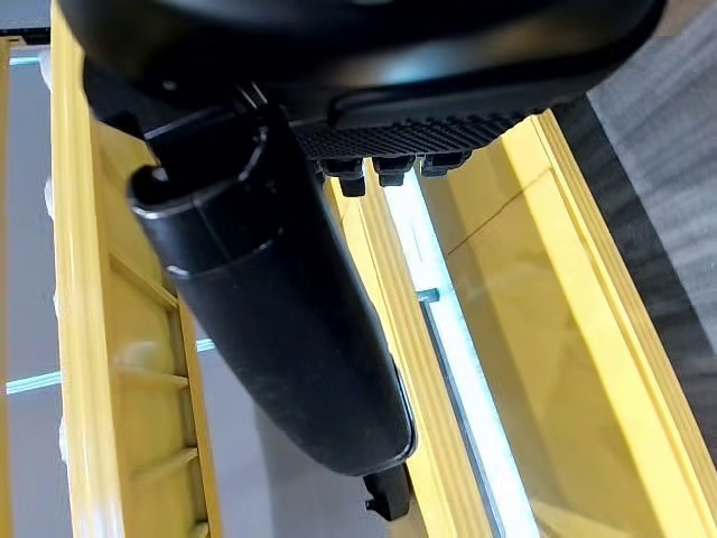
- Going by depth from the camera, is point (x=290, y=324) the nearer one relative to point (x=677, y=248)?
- Yes
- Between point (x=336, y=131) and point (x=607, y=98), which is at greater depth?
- Point (x=607, y=98) is further.
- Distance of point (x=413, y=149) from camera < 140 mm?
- Yes
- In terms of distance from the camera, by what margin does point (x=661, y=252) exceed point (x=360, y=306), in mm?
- Point (x=661, y=252) sits 589 mm further back.
